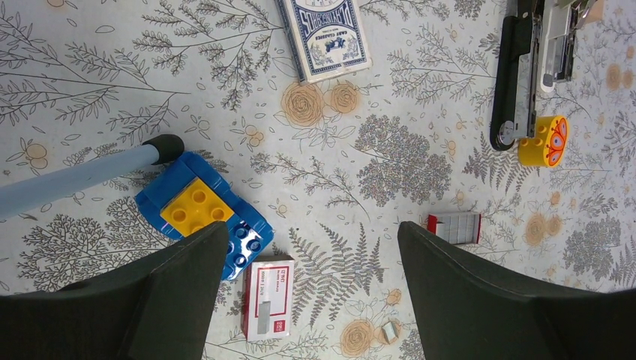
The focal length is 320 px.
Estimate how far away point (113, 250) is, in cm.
23.2
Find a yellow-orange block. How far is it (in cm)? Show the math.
Location: (197, 208)
Endpoints: (177, 230), (216, 194)
Size in the image = √((216 - 177)² + (230 - 194)²) = 53 px
Physical size ≈ 3.1 cm
Depth = focal length × physical size / size in the image = 320 × 3.1 / 53 = 18.7 cm
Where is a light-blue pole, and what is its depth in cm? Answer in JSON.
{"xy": [27, 194], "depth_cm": 13.8}
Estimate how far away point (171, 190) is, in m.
0.21
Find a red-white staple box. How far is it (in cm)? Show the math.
Location: (270, 270)
Endpoints: (266, 338), (270, 256)
Size in the image = √((270 - 266)² + (338 - 256)²) = 82 px
Physical size ≈ 7.0 cm
Depth = focal length × physical size / size in the image = 320 × 7.0 / 82 = 27.3 cm
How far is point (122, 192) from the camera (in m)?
0.23
